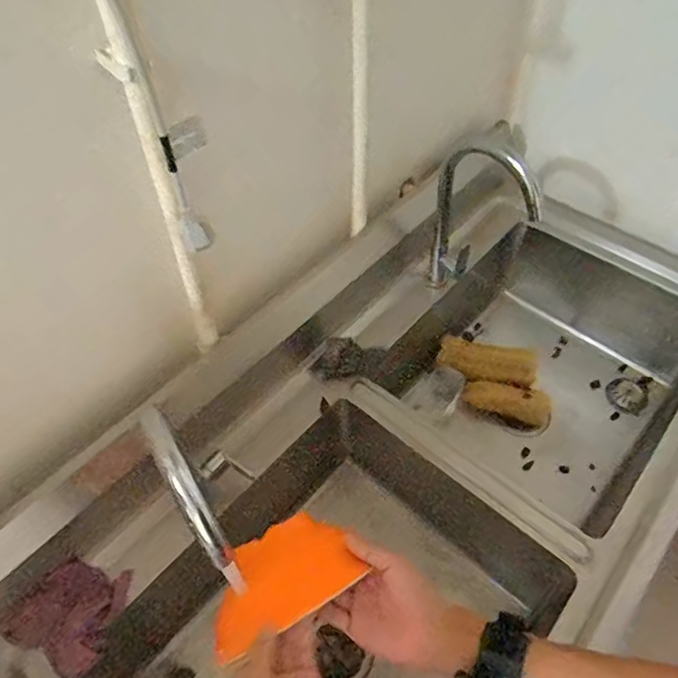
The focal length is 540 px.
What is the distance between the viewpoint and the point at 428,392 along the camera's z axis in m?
1.052

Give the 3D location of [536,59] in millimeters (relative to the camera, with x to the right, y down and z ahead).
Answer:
(362, -512, 970)

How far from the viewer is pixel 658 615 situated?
1.350 metres

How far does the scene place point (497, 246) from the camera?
1149 mm

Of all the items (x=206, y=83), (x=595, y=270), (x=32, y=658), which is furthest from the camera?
(x=595, y=270)

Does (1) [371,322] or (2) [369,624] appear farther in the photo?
(1) [371,322]

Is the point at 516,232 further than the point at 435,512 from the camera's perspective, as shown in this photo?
Yes

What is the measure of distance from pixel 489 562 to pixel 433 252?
0.529 metres

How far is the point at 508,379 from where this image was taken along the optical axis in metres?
1.066

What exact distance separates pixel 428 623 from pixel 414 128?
0.861m

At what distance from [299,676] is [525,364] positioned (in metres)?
0.763

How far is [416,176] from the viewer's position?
101.9 centimetres

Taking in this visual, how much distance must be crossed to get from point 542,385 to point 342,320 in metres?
0.419

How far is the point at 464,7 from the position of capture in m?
0.977

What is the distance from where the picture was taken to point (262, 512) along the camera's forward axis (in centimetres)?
91.7

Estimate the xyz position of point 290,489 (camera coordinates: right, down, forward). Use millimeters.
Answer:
(-84, 263, 946)

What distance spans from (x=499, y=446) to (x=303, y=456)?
0.373m

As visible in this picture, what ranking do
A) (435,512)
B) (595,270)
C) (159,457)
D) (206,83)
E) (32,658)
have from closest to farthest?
(159,457), (32,658), (206,83), (435,512), (595,270)

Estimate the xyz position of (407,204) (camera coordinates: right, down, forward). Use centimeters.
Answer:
(12.1, -24.0, 95.4)

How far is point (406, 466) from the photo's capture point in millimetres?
944

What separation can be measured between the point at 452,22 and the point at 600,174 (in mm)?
417

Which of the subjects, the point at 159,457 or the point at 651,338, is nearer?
the point at 159,457

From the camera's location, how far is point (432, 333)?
1081 mm
